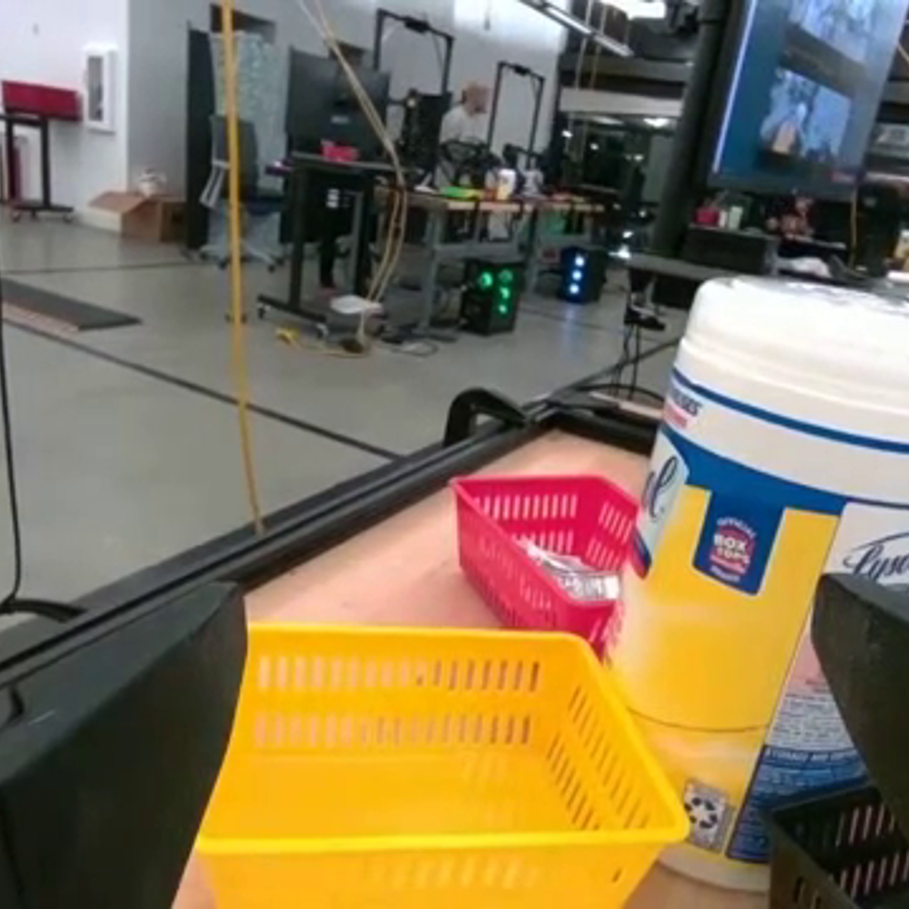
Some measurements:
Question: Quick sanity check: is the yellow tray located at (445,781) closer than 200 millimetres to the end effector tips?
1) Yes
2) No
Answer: 2)

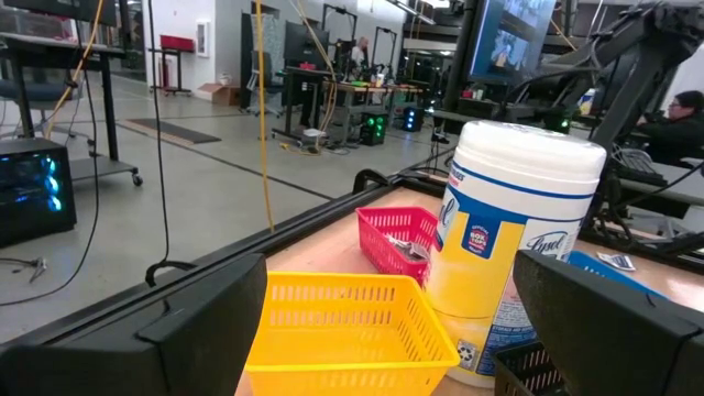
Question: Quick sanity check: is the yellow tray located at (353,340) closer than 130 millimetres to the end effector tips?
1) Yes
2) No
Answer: 2)

